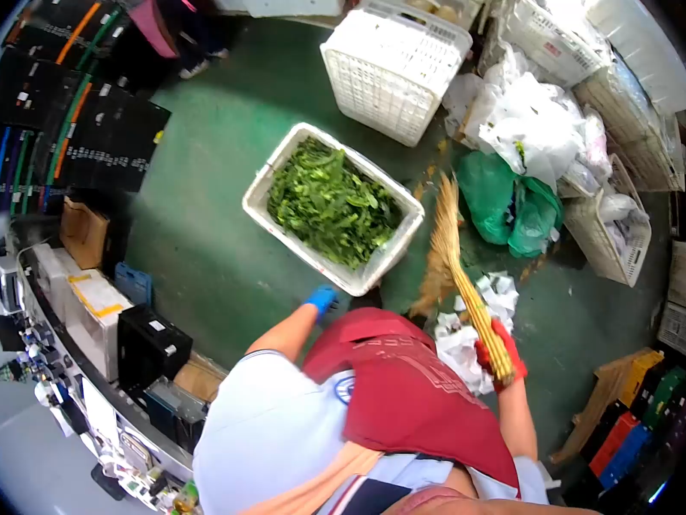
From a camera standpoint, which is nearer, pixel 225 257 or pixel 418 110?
pixel 418 110

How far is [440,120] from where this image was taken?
1.178 meters

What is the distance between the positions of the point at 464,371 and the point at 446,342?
20.4cm

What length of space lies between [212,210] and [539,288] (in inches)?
73.68

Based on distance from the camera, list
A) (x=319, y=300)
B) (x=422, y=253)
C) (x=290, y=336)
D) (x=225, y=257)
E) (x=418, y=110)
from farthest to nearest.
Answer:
(x=225, y=257) → (x=422, y=253) → (x=418, y=110) → (x=319, y=300) → (x=290, y=336)

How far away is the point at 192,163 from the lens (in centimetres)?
126.1

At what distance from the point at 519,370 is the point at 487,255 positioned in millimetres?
977

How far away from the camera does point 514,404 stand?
0.344 m

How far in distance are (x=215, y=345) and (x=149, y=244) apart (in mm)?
816

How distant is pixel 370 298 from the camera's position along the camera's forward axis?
1.318 metres

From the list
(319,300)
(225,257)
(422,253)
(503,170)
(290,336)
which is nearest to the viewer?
(290,336)

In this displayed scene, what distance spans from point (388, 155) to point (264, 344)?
1297 mm

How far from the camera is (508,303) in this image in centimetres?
115.1

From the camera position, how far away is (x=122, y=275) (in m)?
1.376

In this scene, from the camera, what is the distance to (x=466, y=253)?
1.218 meters

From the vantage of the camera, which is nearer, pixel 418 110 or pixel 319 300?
pixel 319 300

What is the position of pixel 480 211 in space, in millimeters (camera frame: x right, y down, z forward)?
(599, -196, 1021)

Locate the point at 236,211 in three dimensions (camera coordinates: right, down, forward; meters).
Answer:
(-0.563, -0.245, 1.305)

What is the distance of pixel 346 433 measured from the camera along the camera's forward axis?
167 mm

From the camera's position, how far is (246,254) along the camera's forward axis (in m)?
1.333

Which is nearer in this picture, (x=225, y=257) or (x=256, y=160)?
(x=256, y=160)

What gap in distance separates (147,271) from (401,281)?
5.392 feet

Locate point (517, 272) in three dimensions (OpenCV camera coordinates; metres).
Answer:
(0.932, 0.080, 1.175)
